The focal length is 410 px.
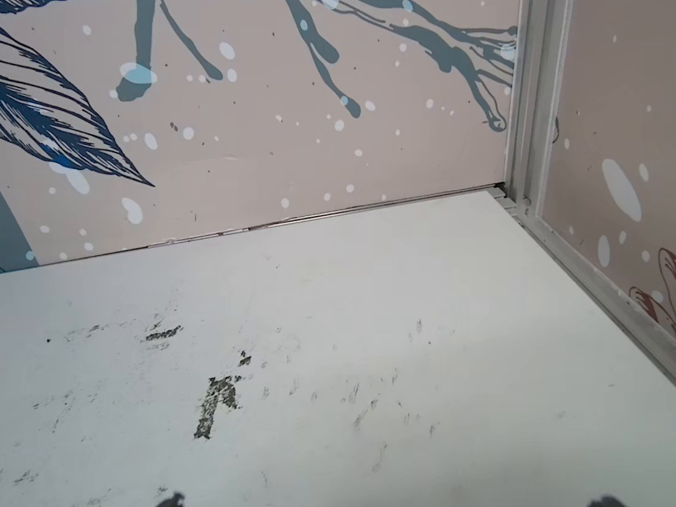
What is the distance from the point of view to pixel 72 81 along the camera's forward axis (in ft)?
1.423

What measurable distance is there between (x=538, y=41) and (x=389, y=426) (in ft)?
1.305

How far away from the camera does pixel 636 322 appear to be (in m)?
0.313

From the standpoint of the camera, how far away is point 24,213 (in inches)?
18.88

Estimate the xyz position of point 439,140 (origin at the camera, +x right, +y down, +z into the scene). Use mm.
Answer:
(122, -124, 482)

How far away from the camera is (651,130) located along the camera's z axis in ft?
0.990

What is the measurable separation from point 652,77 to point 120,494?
44.6 cm

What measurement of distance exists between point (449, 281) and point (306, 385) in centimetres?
14.7

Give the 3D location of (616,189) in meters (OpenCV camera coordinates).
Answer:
(0.258, -0.055, 0.350)

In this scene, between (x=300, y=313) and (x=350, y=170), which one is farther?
(x=350, y=170)

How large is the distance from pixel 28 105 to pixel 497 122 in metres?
0.483

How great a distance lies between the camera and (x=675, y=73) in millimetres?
275

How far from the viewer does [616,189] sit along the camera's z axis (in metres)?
0.350

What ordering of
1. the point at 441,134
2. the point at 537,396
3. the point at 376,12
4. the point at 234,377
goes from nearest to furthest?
the point at 537,396, the point at 234,377, the point at 376,12, the point at 441,134

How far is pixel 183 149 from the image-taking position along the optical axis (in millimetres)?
468

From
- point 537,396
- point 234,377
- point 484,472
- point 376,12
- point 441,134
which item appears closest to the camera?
point 484,472

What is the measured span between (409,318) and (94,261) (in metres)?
0.333

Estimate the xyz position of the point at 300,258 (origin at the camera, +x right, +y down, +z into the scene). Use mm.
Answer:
(-33, 6, 403)

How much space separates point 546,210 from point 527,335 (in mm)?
252

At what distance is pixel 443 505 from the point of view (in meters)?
0.193

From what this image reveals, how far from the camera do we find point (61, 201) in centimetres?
47.8

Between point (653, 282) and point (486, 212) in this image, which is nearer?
point (653, 282)

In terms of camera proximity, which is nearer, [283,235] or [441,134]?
[283,235]
